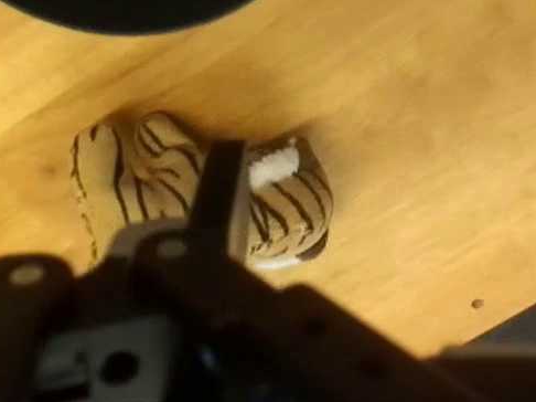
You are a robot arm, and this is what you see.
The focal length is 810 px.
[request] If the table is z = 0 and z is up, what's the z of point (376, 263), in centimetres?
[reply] 0 cm
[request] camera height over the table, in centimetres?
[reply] 37 cm
